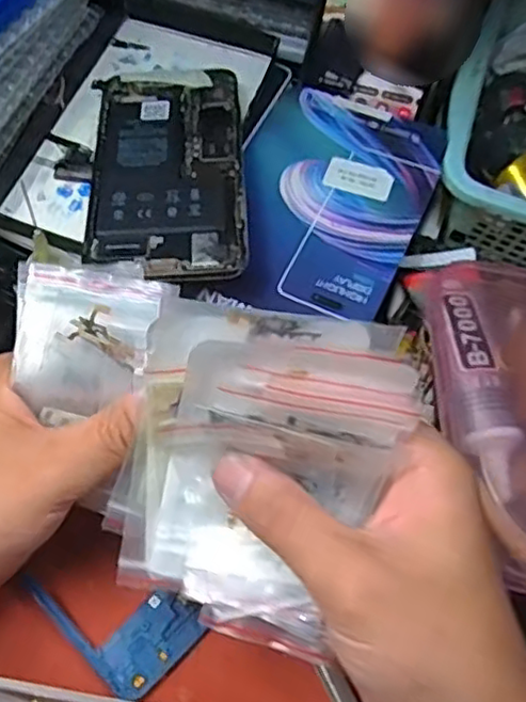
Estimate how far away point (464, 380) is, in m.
0.340
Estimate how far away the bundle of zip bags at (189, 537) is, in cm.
24.8
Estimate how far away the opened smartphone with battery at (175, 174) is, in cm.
35.2
